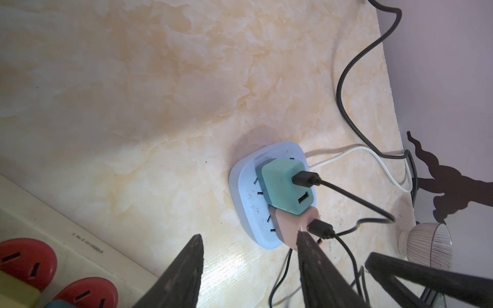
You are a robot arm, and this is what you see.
fingertips to the black plug located at (305, 179): Right 1.8 inches, then up 0.2 inches, then forward 2.0 inches
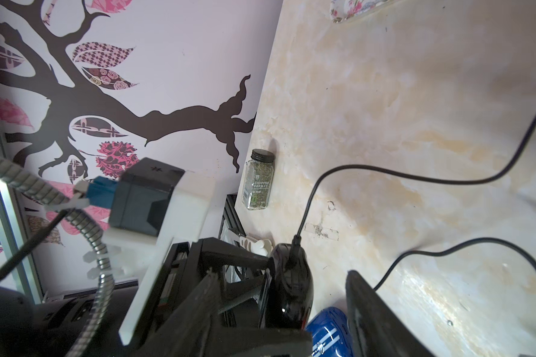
fingertips to the floral tray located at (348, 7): Right 3.2 inches, then up 5.7 inches, then forward 9.8 inches
